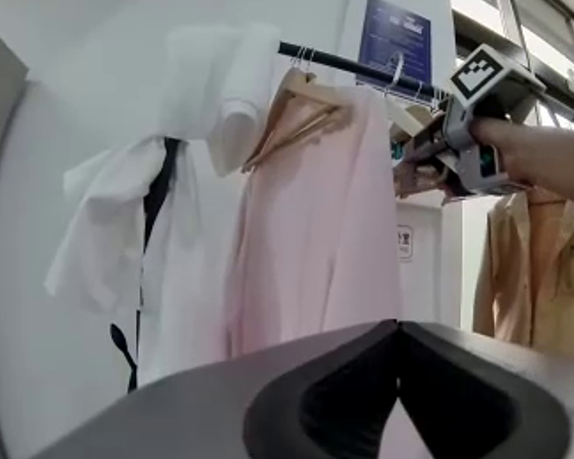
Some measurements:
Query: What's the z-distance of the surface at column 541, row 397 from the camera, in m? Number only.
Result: 0.041
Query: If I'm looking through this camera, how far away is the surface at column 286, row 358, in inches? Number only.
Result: 3.5
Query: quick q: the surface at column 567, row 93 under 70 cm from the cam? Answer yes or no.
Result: No.
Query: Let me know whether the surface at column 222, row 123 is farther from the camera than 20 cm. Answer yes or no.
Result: Yes.
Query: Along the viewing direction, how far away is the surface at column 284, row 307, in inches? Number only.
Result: 14.9
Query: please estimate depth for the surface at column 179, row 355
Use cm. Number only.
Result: 37.3
